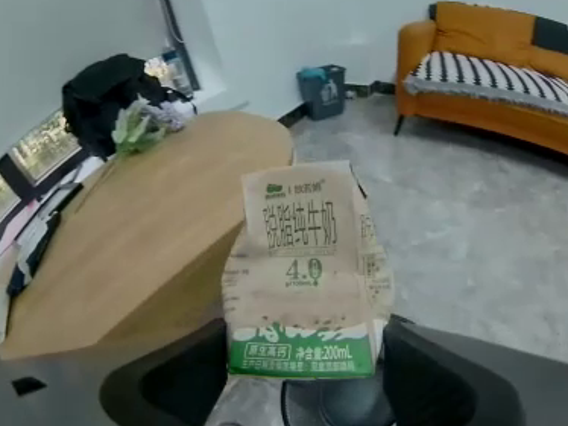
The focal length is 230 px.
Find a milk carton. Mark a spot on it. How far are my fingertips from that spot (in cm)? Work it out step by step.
Where the fingertips would meet: at (292, 326), depth ≈ 10.7 cm
Milk carton: at (304, 273), depth ≈ 8.7 cm
Ahead = object depth - fingertip depth = 8.7 - 10.7 = -2.0 cm
Right of the fingertips ≈ 0.6 cm
Down from the fingertips ≈ -3.2 cm
Straight-line distance = √(ahead² + right² + down²) = √((-2.0)² + 0.6² + (-3.2)²) = 3.8 cm
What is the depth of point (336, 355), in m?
0.074
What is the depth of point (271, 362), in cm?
7.4
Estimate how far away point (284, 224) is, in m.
0.089
